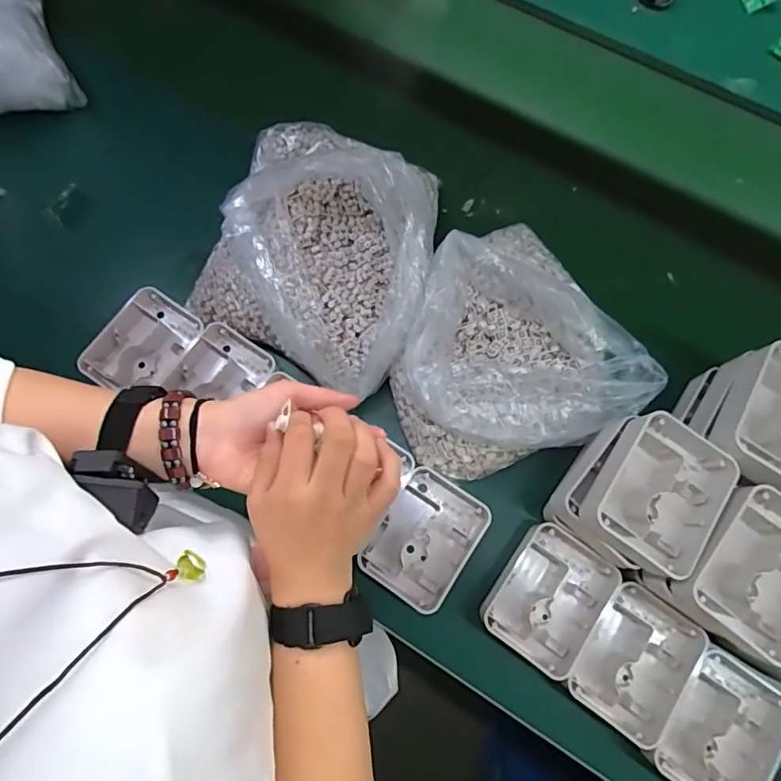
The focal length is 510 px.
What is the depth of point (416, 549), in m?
0.544
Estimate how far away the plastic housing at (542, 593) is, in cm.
54.4
